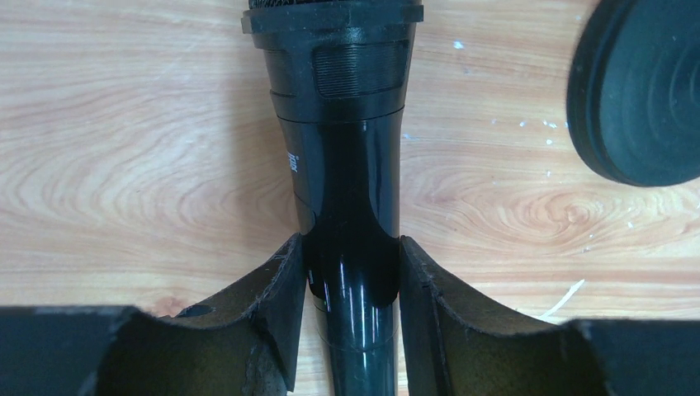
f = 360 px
[request] Checking: how far is the surface at (386, 295) from my camera right now?
[reply] 0.133m
[request] farther from camera: the surface at (481, 177) than the surface at (662, 221)? Write 1 for yes and 0 for no.
[reply] 0
[request] How far away does the surface at (85, 162) sit from the point where this was shot?
[reply] 0.126m
[request] I'm checking: the surface at (337, 341) further than 0.076m from the camera? Write 1 for yes and 0 for no.
[reply] 1
